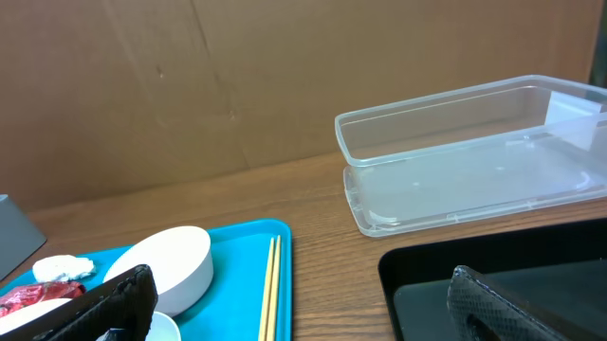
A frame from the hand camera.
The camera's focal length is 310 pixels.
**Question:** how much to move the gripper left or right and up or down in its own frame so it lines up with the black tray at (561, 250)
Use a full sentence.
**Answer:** To center the black tray at (561, 250) on the tool axis, the gripper moves 241 mm right and 115 mm down.

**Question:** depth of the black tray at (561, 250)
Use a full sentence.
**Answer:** From the look of it, the black tray is 283 mm from the camera.

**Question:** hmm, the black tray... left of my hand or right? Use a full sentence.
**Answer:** The lateral correction needed for the black tray is to the right.

